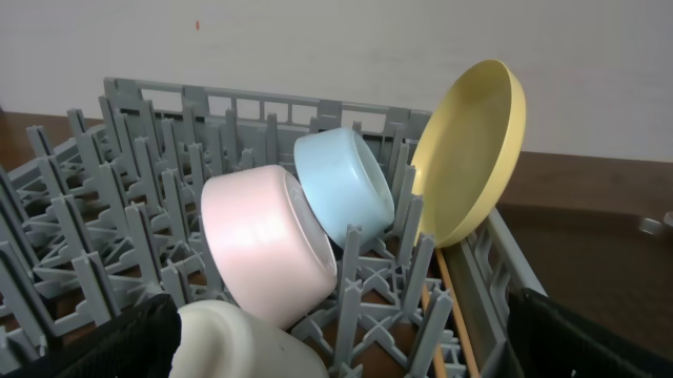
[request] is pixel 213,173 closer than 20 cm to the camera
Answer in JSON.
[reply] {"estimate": false}
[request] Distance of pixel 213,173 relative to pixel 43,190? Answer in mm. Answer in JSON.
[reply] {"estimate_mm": 197}
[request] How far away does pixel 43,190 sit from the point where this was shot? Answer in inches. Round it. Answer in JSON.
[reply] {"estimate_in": 15}
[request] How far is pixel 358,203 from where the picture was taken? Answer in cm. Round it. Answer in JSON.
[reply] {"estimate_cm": 27}
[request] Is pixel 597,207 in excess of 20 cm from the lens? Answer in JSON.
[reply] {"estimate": true}
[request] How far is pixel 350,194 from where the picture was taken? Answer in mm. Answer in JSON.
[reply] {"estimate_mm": 268}
